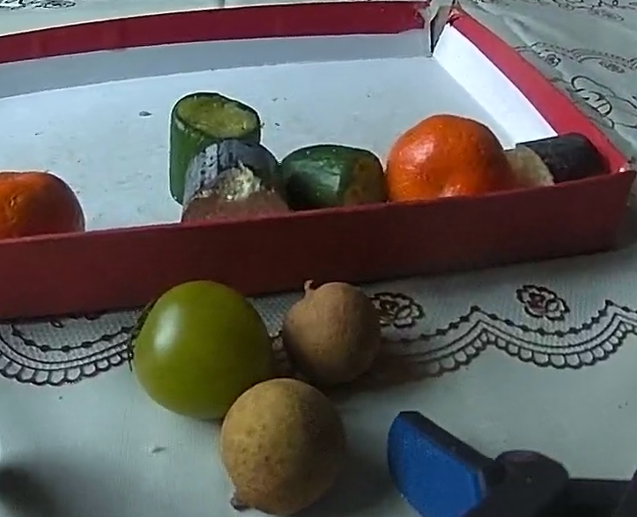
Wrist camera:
Is the red tray at pixel (122,269) less than 3.7 in out from the lens? (Y/N) N
Looking at this photo, what's the depth of the spot at pixel (148,343)? Round it. It's about 6 in away.
What's the distance from my viewpoint to the brown longan at pixel (282,446)? Round it. Close to 5 in.
Is the spot at pixel (514,62) more in the foreground than the spot at pixel (251,211)? (Y/N) N
Which has the larger depth value, the spot at pixel (419,232) or the spot at pixel (234,96)? The spot at pixel (234,96) is deeper.
From the camera, how far is the spot at pixel (34,336)? Round it. 7 in or so.
How long would a straight line from the red tray at pixel (122,269) to the brown longan at pixel (282,446) be? Round it. About 3 in, straight-line.
i need the depth for the spot at pixel (558,300)
Round it. Estimated at 8 in.
